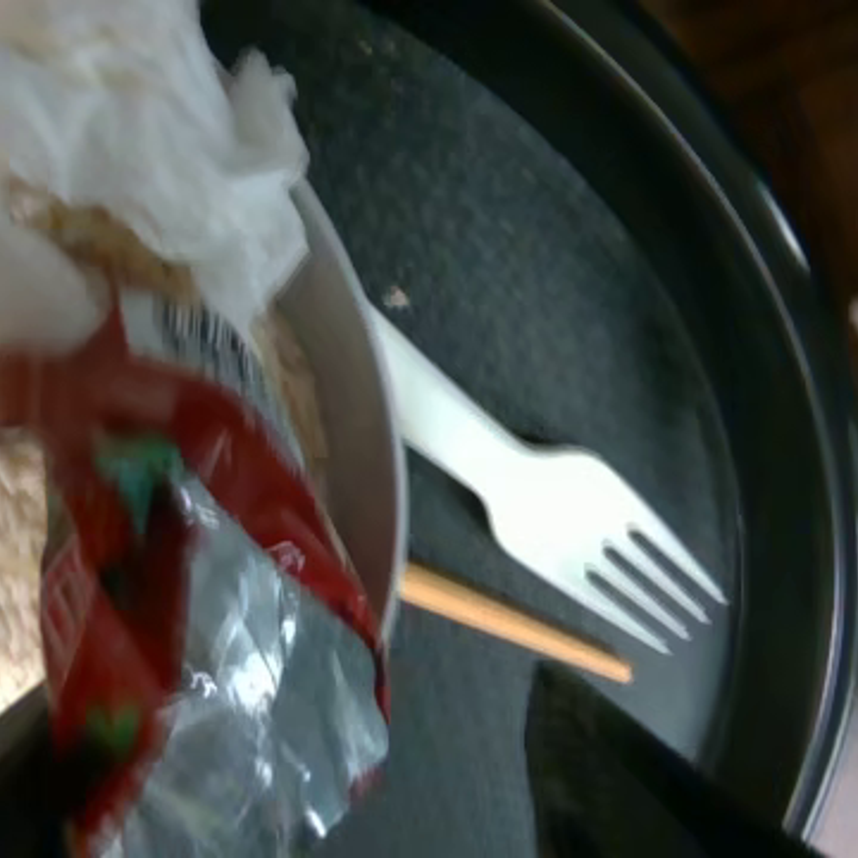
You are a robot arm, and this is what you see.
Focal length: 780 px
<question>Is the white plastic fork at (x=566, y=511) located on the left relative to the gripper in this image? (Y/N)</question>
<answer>N</answer>
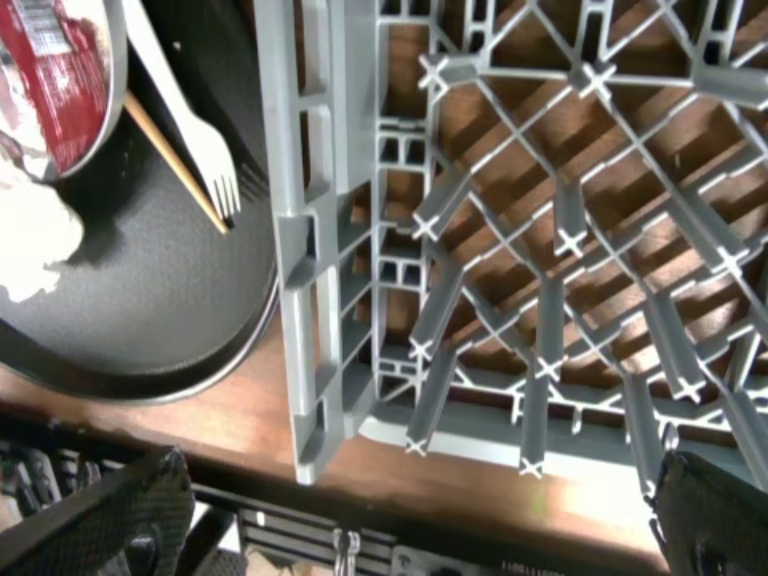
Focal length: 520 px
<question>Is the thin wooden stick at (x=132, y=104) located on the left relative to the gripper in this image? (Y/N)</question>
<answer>Y</answer>
